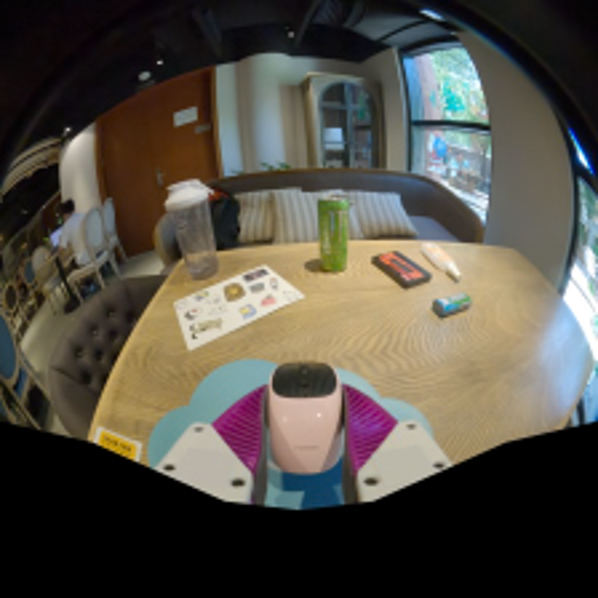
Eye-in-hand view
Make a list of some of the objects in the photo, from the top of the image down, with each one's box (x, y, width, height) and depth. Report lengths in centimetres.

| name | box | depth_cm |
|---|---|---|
| clear plastic shaker bottle | [166, 182, 53, 98] | 38.6 |
| striped pillow | [347, 190, 69, 50] | 116.0 |
| striped pillow | [235, 190, 40, 53] | 125.0 |
| striped pillow | [272, 190, 91, 53] | 117.6 |
| black backpack | [211, 190, 29, 61] | 125.0 |
| green bottle | [318, 195, 32, 77] | 39.9 |
| white tube | [422, 243, 40, 37] | 48.3 |
| black and red box | [371, 251, 61, 37] | 45.5 |
| sticker sheet | [174, 264, 130, 86] | 39.1 |
| blue and green battery | [432, 294, 38, 24] | 34.0 |
| light blue mat | [147, 360, 285, 150] | 27.7 |

